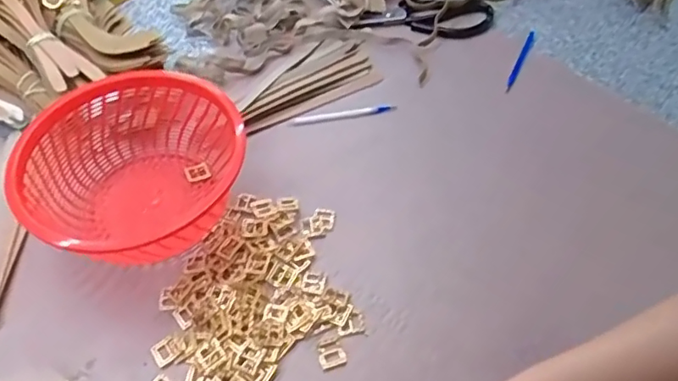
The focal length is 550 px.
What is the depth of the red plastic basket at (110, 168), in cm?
48.4
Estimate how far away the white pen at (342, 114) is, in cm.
56.9
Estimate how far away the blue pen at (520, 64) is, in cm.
61.0
